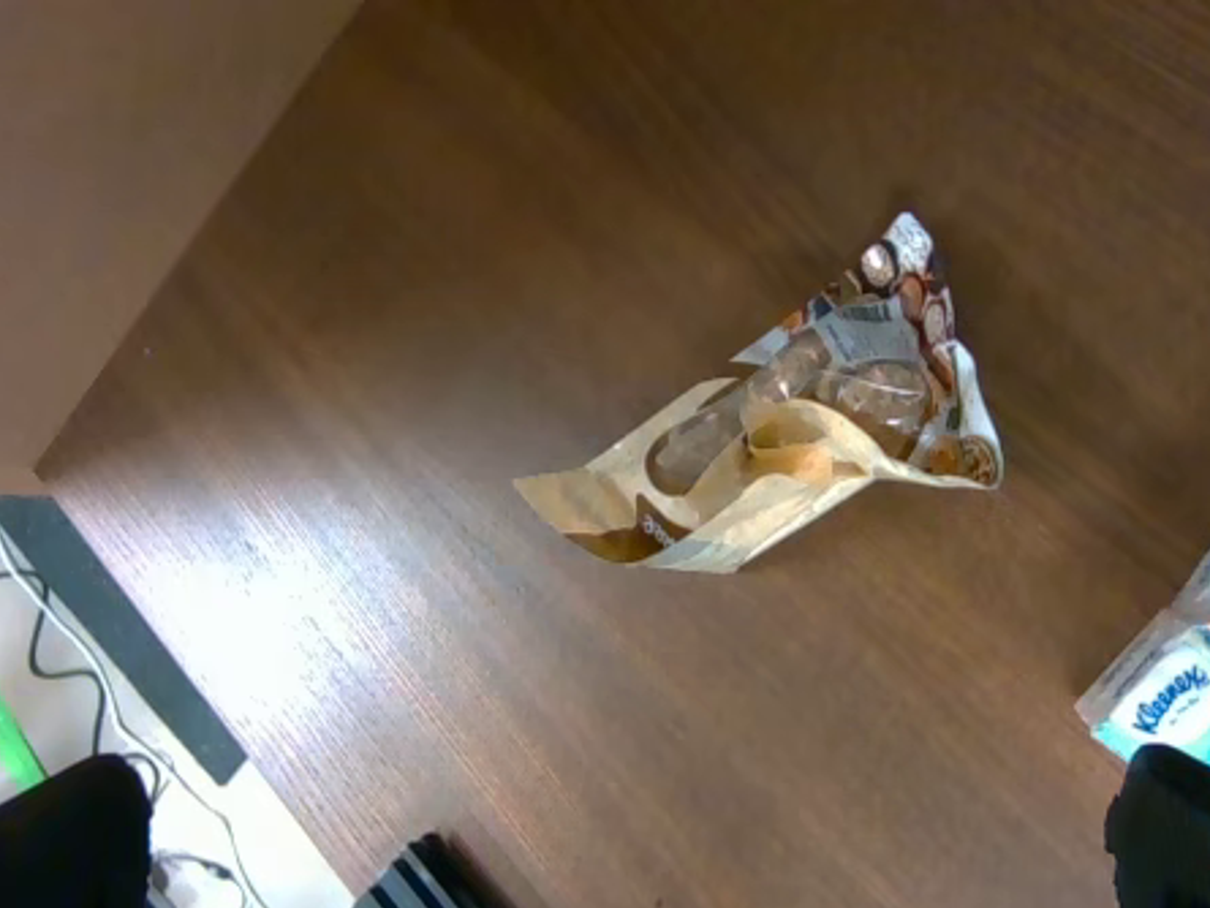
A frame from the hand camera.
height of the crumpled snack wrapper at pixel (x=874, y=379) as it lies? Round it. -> 3 inches
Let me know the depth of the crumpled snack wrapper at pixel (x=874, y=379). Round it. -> 14 inches
